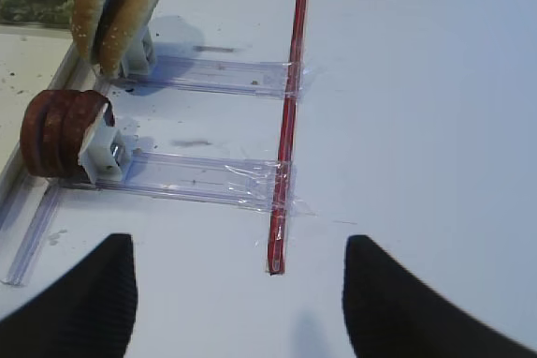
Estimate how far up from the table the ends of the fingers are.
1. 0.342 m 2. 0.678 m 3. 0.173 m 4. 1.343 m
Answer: 3
